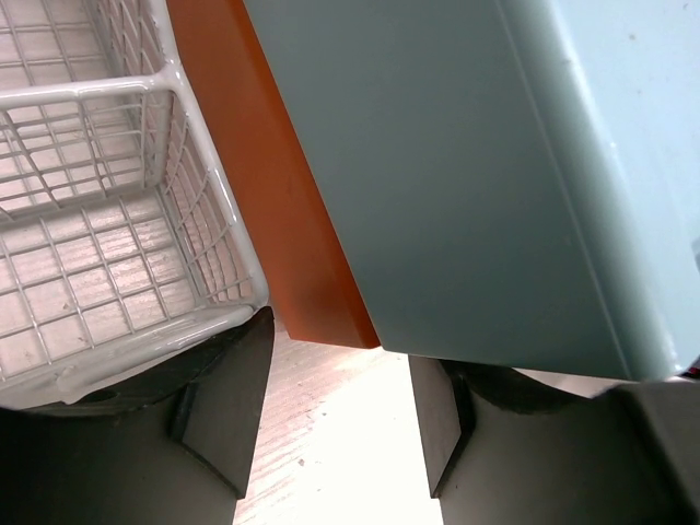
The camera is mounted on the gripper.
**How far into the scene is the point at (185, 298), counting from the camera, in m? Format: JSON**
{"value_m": 0.164}

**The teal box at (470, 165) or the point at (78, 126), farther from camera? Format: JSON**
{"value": "point at (78, 126)"}

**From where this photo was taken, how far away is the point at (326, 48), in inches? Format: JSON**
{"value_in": 3.3}

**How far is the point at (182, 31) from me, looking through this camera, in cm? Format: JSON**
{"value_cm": 14.5}

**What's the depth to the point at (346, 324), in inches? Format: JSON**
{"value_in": 4.9}

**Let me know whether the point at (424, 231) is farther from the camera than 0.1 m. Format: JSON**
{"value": false}

